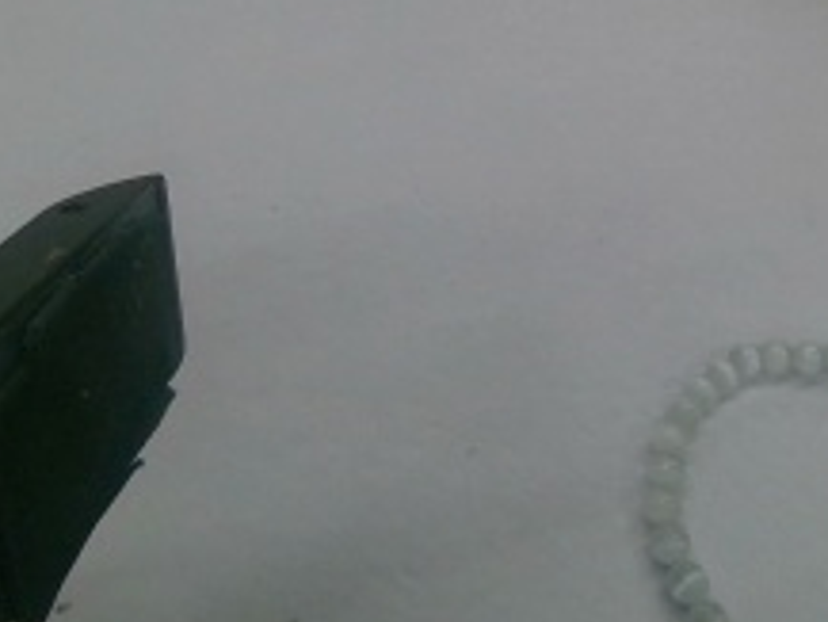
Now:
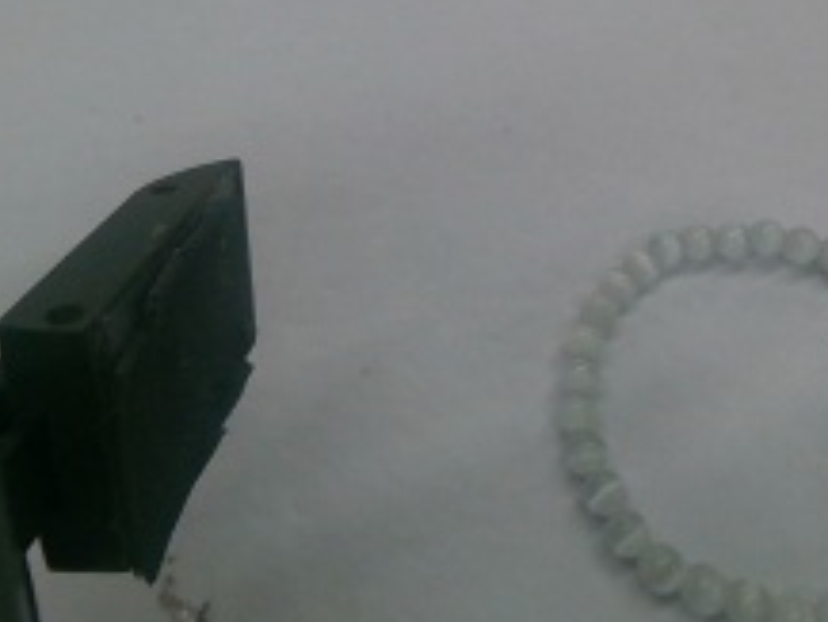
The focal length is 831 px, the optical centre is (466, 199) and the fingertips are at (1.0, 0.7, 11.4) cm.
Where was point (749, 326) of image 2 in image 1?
[824, 438]
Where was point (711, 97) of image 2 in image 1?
[789, 222]
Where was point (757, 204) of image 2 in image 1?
out of view
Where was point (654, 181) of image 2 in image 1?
[735, 296]
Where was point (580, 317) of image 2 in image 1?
[665, 418]
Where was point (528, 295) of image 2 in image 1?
[617, 393]
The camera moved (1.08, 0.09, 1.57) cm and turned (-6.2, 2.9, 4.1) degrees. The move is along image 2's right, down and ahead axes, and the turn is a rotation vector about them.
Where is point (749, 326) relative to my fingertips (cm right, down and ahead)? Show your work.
In image 1: (824, 438)
Lens distortion: small
Without the rotation = (824, 438) rotated by (6.2, -2.9, -4.1) degrees = (780, 316)
Parallax in x = 780 − 749 = 31 px
Pixels from centre = 780 − 466 = 314 px
Depth = (focal length × move right − pixels from centre × move ahead) / parallax = (831 × 1.08 − 314 × 1.57) / 31 = (897.48 − 492.98) / 31 = 404.5 / 31 = 13.0 cm
Right of the camera = (x − centre x) × depth / focal length = (749 − 466) × 13.0 / 831 = 4.4 cm
Down from the camera = (y − centre y) × depth / focal length = (326 − 199) × 13.0 / 831 = 2.0 cm
From the fingertips = (right, down, depth) − fingertips = (4.4, 2.0, 13.0) − (1.0, 0.7, 11.4) = (3.4, 1.3, 1.6) cm
Between the fingers? maybe
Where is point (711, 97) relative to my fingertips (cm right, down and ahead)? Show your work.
In image 1: (789, 222)
Lens distortion: small
Without the rotation = (789, 222) rotated by (6.2, -2.9, -4.1) degrees = (740, 111)
Parallax in x = 740 − 711 = 29 px
Pixels from centre = 740 − 466 = 274 px
Depth = (focal length × move right − pixels from centre × move ahead) / parallax = (831 × 1.08 − 274 × 1.57) / 29 = (897.48 − 430.18) / 29 = 467.3 / 29 = 16.1 cm
Right of the camera = (x − centre x) × depth / focal length = (711 − 466) × 16.1 / 831 = 4.7 cm
Down from the camera = (y − centre y) × depth / focal length = (97 − 199) × 16.1 / 831 = -2.0 cm
From the fingertips = (right, down, depth) − fingertips = (4.7, -2.0, 16.1) − (1.0, 0.7, 11.4) = (3.7, -2.7, 4.7) cm
Between the fingers? no
